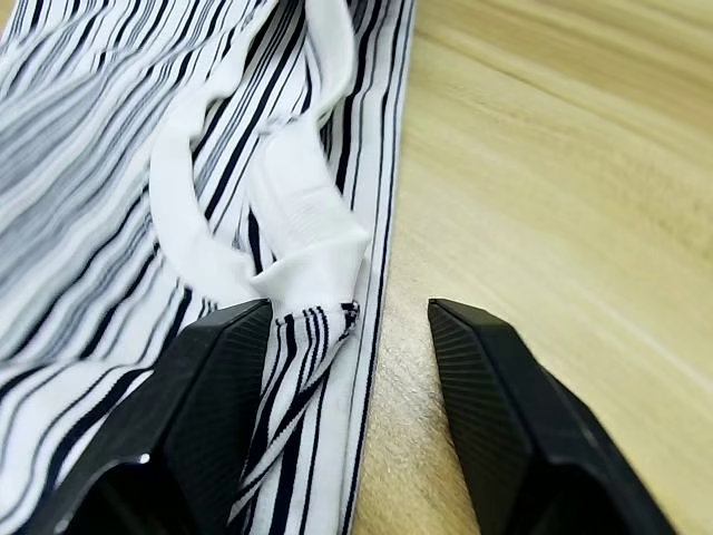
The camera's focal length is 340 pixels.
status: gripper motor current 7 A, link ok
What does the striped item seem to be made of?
It looks like soft knit fabric.
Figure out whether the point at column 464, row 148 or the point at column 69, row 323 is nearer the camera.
the point at column 69, row 323
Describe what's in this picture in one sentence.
A black two-fingered gripper is positioned over the edge of a black and white striped garment with white trim, lying on a light wood-grain surface.
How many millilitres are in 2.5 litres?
There are 2500 millilitres in 2.5 litres.
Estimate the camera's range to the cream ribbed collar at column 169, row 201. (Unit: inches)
4.9 inches
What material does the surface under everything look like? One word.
Wood
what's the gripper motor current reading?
7 A
